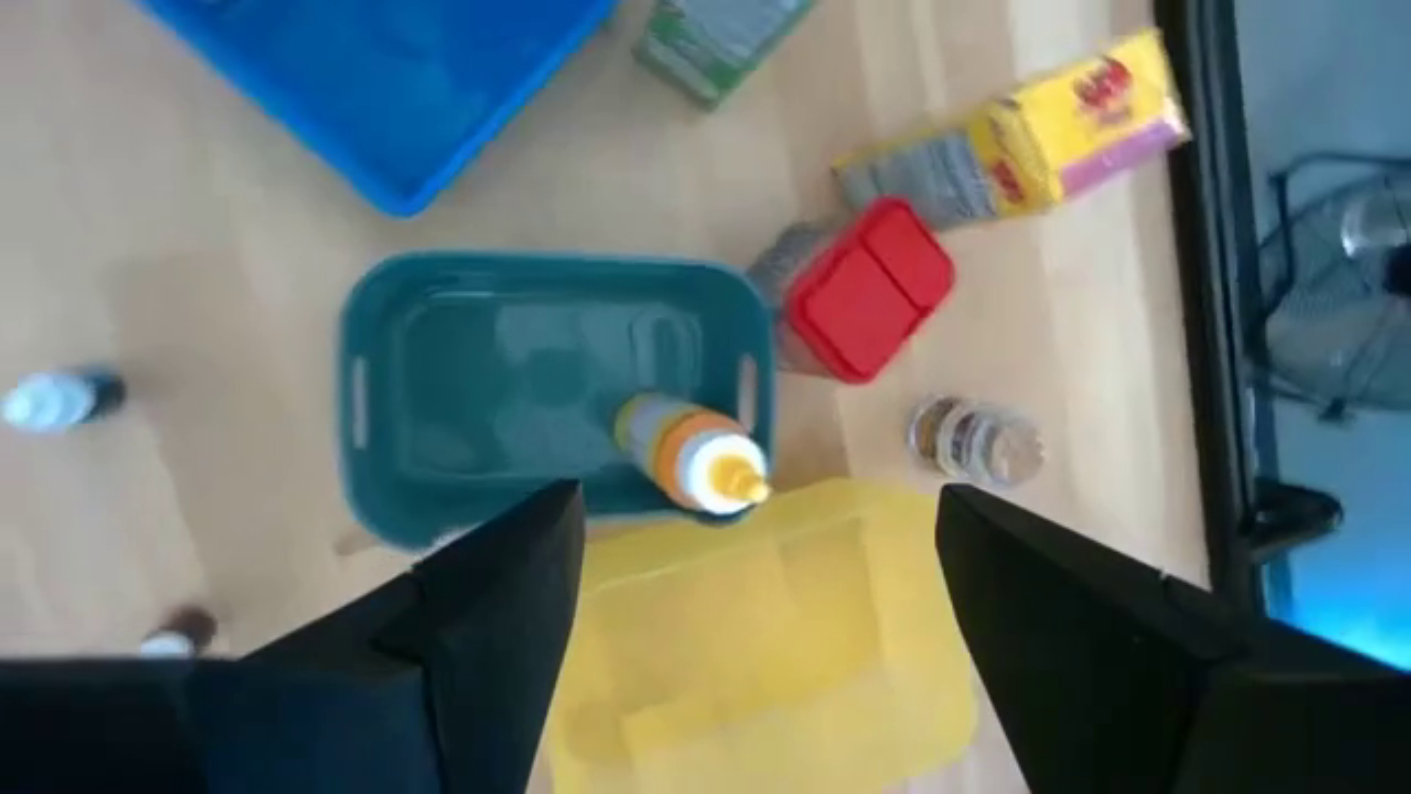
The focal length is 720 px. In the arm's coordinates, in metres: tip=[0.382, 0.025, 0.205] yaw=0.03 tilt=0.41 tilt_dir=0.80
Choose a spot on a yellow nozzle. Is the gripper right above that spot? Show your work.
Yellow nozzle: at (737, 481)
Where the gripper would land: (578, 400)
Error right in the image ≈ 0.038 m
Error up in the image ≈ -0.019 m
Image right, in the arm's axes = (cos(yaw), sin(yaw)) = (cos(0.03), sin(0.03)) = (1.000, 0.030)
Image up, in the arm's axes = (-sin(yaw), cos(yaw)) = (-0.030, 1.000)
Move = error right * image right + error up * image up = 0.038 * (1.000, 0.030) + (-0.019) * (-0.030, 1.000) = (0.039, -0.018) m
New position = tip + move = (0.382, 0.025) + (0.039, -0.018) = (0.421, 0.007) m
Length of the move = sqrt(0.039^2 + (-0.018)^2) = 0.043 m
Lined up (within 0.02 m)? 0.043 >= 0.02, so no
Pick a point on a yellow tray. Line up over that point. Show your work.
Yellow tray: at (766, 676)
Where the gripper would land: (578, 400)
Error right in the image ≈ 0.095 m
Error up in the image ≈ -0.143 m
Image right, in the arm's axes = (cos(yaw), sin(yaw)) = (cos(0.03), sin(0.03)) = (1.000, 0.030)
Image up, in the arm's axes = (-sin(yaw), cos(yaw)) = (-0.030, 1.000)
Move = error right * image right + error up * image up = 0.095 * (1.000, 0.030) + (-0.143) * (-0.030, 1.000) = (0.099, -0.140) m
New position = tip + move = (0.382, 0.025) + (0.099, -0.140) = (0.481, -0.115) m
Length of the move = sqrt(0.099^2 + (-0.140)^2) = 0.171 m
Already lined up (within 0.02 m)? 0.171 >= 0.02, so no
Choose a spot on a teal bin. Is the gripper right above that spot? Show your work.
Teal bin: at (501, 345)
Where the gripper would land: (578, 400)
Error right in the image ≈ -0.032 m
Error up in the image ≈ 0.025 m
Image right, in the arm's axes = (cos(yaw), sin(yaw)) = (cos(0.03), sin(0.03)) = (1.000, 0.030)
Image up, in the arm's axes = (-sin(yaw), cos(yaw)) = (-0.030, 1.000)
Move = error right * image right + error up * image up = -0.032 * (1.000, 0.030) + 0.025 * (-0.030, 1.000) = (-0.033, 0.024) m
New position = tip + move = (0.382, 0.025) + (-0.033, 0.024) = (0.349, 0.049) m
Length of the move = sqrt((-0.033)^2 + 0.024^2) = 0.041 m
Lined up (within 0.02 m)? 0.041 >= 0.02, so no
